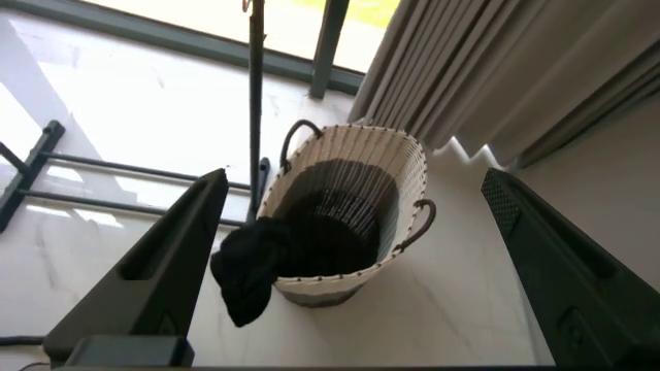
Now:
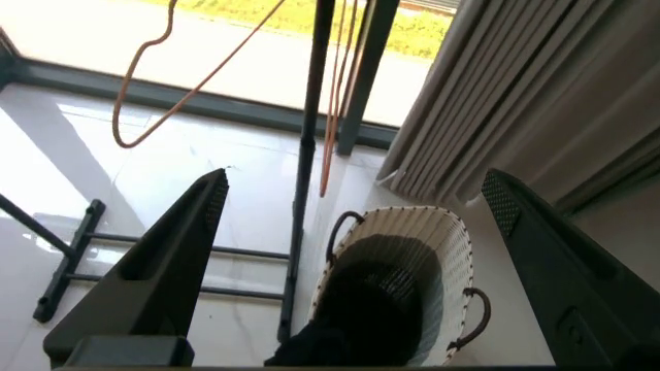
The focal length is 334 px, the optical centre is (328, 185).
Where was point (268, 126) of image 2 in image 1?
[238, 63]
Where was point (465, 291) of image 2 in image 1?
[416, 203]
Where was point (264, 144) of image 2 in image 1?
[233, 80]
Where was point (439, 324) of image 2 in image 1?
[392, 241]
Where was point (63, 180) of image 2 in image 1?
[20, 101]
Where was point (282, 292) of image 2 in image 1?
[244, 220]
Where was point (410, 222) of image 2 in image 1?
[370, 144]
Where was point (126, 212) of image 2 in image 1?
[83, 135]
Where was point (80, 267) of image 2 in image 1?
[36, 184]
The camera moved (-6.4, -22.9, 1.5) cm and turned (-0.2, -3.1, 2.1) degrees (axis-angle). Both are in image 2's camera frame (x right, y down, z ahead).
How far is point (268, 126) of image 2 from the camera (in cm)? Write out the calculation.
Match in image 1: (238, 63)
Lens distortion: small
With the camera's turn undone = (238, 63) rotated by (0.2, 3.1, -2.1) degrees = (253, 66)
Disparity in y = 66 - 126 = -60 px
Pixels from centre = 66 - 185 = -119 px
Depth = (focal length × move down - pixels from centre × move ahead) / disparity = (334 × (-22.9) - (-119) × 1.5) / (-60) = (-7648.6 - (-178.5)) / (-60) = -7470.1 / (-60) = 124.5 cm
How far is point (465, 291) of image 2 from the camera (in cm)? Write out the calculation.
Match in image 1: (416, 203)
Lens distortion: small
With the camera's turn undone = (416, 203) rotated by (0.2, 3.1, -2.1) degrees = (436, 198)
Disparity in y = 198 - 291 = -93 px
Pixels from centre = 198 - 185 = 13 px
Depth = (focal length × move down - pixels from centre × move ahead) / disparity = (334 × (-22.9) - 13 × 1.5) / (-93) = (-7648.6 - 19.5) / (-93) = -7668.1 / (-93) = 82.5 cm
